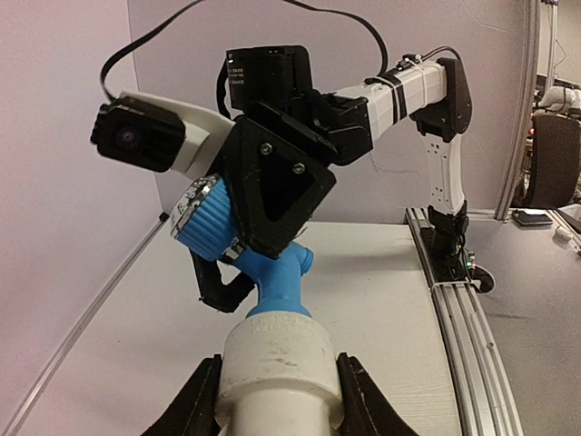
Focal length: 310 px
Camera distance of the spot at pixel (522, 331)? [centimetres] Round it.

about 44 centimetres

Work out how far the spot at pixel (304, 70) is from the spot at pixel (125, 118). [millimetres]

about 163 millimetres

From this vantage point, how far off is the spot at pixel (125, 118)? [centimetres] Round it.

about 16 centimetres

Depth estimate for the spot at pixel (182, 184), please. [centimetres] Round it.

about 90 centimetres

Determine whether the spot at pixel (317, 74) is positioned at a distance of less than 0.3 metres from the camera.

no

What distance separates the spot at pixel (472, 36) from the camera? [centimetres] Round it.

about 57 centimetres

